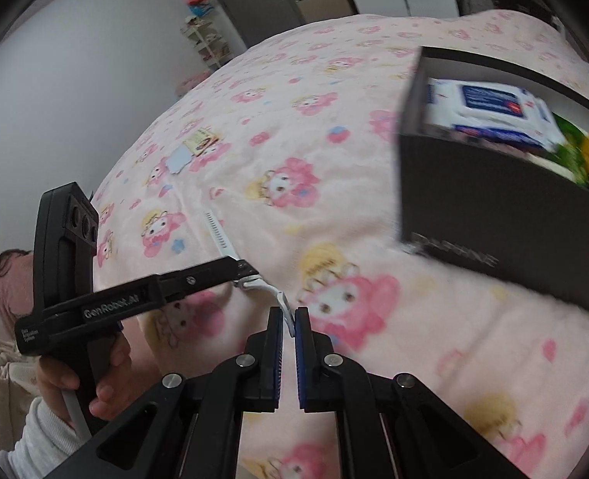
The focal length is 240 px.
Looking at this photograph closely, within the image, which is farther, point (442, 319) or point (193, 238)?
point (193, 238)

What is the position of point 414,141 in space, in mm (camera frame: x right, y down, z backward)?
(62, -51, -103)

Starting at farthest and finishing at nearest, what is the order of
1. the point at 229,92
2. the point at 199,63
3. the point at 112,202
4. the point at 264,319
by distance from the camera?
the point at 199,63, the point at 229,92, the point at 112,202, the point at 264,319

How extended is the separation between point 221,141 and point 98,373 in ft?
1.279

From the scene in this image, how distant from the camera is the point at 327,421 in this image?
130mm

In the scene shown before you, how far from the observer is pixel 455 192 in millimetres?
113

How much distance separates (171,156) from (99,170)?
5.633 ft

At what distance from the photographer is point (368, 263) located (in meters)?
0.184

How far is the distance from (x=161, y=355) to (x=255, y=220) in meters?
0.178

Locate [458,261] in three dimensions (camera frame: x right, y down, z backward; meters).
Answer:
(0.129, 0.015, -0.154)

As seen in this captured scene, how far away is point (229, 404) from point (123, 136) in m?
2.262

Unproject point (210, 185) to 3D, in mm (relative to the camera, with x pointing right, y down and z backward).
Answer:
(-123, -80, -329)

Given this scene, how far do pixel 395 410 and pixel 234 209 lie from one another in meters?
0.262

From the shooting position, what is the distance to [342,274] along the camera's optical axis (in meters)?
0.187

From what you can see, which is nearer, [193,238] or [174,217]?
[193,238]

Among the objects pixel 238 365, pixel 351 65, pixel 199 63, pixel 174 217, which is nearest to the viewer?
pixel 238 365

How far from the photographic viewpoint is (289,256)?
0.703 feet

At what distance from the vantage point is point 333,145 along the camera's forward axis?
0.906 ft

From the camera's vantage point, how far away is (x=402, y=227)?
0.168m

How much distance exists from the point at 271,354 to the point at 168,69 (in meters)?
2.557

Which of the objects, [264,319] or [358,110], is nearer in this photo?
[264,319]

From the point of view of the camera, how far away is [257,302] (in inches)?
7.91

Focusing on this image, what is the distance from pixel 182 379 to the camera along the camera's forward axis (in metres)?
0.064
